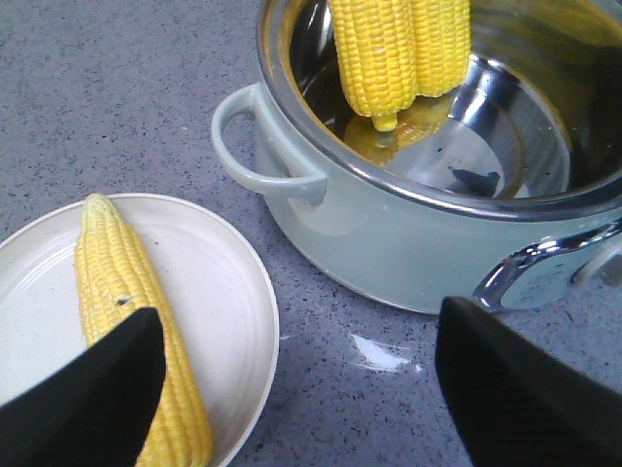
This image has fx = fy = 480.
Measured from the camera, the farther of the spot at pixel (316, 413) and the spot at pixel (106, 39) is the spot at pixel (106, 39).
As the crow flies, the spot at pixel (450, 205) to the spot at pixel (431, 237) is 0.024 meters.
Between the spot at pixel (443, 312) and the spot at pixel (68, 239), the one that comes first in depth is the spot at pixel (443, 312).
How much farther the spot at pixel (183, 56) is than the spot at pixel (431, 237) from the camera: 0.222 meters.
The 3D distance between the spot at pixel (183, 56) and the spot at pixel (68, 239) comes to 0.209 meters.
